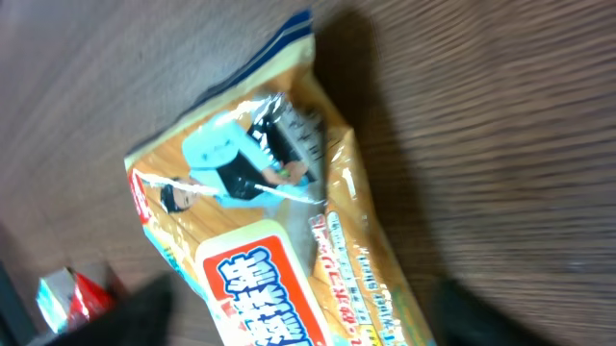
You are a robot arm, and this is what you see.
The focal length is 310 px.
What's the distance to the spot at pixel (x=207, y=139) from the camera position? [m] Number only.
0.130
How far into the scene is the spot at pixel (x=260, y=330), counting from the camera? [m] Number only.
0.144
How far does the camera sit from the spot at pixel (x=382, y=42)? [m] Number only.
0.111
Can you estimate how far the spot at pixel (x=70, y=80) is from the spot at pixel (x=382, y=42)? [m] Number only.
0.234
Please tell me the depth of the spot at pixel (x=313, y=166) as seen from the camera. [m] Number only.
0.117
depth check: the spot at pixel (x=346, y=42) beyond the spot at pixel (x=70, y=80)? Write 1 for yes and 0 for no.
0
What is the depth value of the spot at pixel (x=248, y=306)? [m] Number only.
0.142
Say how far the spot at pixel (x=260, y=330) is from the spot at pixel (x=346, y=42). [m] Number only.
0.130
